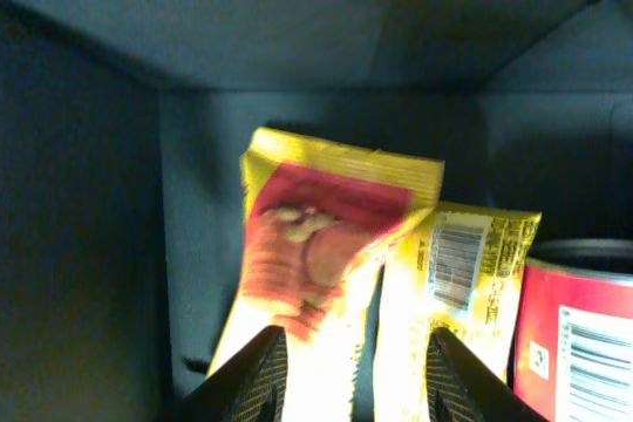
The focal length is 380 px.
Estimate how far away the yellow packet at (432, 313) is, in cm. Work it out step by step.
Actual size: about 4.0 cm
Endpoints: (381, 307), (513, 323)
Size in pixels = sqrt((513 - 381)^2 + (323 - 307)^2) = 133 px
Distance = focal length * actual size / size in pixels = 380 * 4.0 / 133 = 11.4 cm
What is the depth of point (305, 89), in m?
0.139
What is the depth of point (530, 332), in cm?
10.6
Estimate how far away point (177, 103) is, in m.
0.140
